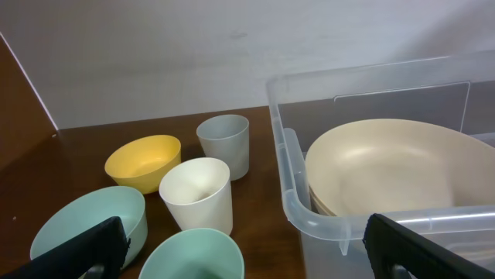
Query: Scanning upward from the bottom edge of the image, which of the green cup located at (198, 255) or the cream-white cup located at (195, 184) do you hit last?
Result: the cream-white cup
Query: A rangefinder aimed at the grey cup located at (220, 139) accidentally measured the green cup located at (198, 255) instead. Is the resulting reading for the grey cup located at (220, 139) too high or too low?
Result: too low
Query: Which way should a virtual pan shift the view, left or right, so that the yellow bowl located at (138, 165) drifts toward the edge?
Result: right
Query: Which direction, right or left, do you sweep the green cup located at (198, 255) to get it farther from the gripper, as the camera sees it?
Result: left
